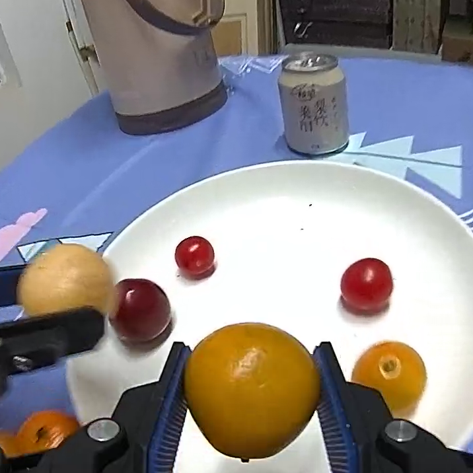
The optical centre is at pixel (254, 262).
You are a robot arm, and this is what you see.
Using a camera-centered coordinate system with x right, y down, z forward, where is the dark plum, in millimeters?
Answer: (-64, 33, 228)
